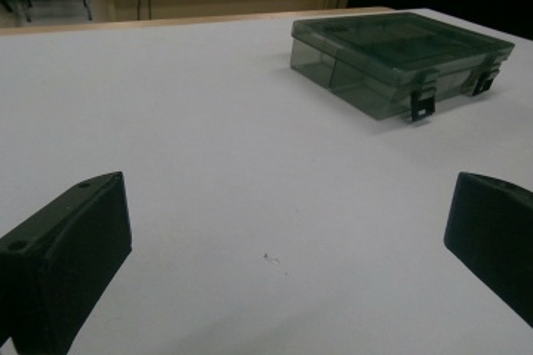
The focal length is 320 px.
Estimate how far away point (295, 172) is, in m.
0.210
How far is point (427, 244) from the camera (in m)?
0.174
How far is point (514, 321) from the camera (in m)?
0.143
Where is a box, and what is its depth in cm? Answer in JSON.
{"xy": [400, 61], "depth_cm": 26.2}
